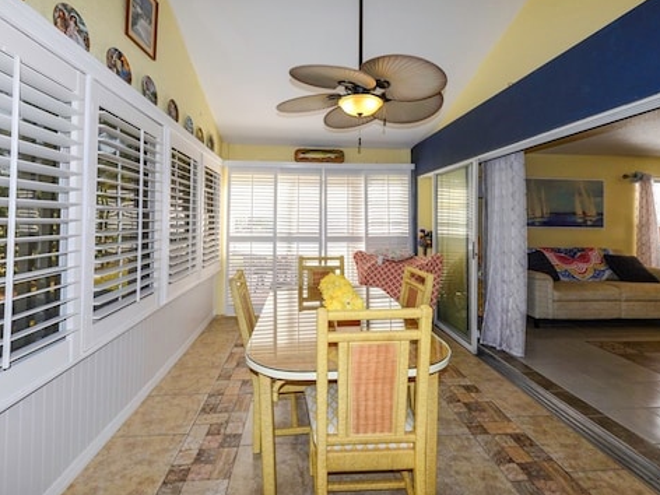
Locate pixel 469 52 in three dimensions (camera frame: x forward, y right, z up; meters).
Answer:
(3.33, 1.37, 1.94)

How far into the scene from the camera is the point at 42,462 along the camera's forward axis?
155cm

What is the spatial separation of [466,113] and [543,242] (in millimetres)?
2837

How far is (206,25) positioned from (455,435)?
3824mm

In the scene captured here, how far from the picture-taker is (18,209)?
1408 mm

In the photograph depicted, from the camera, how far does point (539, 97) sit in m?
2.70

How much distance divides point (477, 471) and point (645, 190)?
593cm

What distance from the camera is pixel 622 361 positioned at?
3.31m

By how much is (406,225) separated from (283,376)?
4131mm

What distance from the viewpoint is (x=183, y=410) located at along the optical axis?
2408mm

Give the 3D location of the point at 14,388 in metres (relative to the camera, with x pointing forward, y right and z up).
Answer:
(1.33, -1.26, -0.56)

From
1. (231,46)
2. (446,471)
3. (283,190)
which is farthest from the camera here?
(283,190)

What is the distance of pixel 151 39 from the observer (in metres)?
2.48

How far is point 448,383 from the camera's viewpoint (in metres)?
2.89

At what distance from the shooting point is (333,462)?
4.40ft

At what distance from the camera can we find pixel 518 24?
2.98 meters

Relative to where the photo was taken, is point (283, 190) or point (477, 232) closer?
point (477, 232)

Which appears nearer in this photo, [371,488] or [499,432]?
[371,488]

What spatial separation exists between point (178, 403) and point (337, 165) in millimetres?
3611

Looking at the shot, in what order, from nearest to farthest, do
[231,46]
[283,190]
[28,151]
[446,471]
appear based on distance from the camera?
[28,151] < [446,471] < [231,46] < [283,190]

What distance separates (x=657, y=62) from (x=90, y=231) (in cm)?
313

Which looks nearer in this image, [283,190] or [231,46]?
[231,46]

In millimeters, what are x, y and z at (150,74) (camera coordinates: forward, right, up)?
(2522, -1385, 1331)
